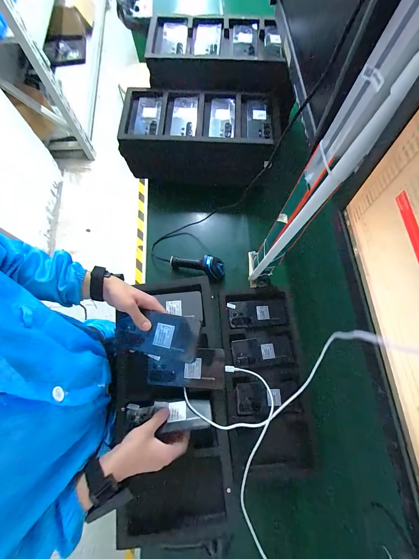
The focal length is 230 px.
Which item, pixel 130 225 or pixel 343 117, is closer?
pixel 343 117

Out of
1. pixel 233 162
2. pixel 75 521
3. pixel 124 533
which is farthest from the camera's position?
pixel 233 162

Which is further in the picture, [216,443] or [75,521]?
[216,443]

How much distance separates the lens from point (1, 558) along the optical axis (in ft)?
0.767

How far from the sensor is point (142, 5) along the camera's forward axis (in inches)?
61.88

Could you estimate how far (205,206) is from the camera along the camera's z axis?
0.901m

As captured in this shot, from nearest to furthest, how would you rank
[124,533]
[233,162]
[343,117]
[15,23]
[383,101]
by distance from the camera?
1. [383,101]
2. [343,117]
3. [124,533]
4. [233,162]
5. [15,23]

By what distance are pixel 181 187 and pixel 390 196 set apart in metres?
0.738

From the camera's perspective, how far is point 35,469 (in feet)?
0.910

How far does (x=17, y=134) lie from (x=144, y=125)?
109.7cm

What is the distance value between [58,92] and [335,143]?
1.660m

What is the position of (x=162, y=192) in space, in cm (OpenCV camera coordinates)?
(-17.5, -32.4, 87.3)

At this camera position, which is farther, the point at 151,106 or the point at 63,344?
the point at 151,106

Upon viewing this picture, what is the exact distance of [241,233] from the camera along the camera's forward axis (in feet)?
2.803

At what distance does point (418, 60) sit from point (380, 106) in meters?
0.040

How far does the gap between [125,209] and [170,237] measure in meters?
1.064

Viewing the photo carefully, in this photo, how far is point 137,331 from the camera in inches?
17.93

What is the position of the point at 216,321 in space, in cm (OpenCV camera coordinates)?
(1.9, 11.0, 61.3)

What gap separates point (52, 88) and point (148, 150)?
1023 mm

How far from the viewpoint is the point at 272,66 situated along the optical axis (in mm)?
704

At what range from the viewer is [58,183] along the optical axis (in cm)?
163.8

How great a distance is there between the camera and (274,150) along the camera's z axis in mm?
711

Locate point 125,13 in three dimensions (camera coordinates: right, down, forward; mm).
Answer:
(-524, -1654, 1451)
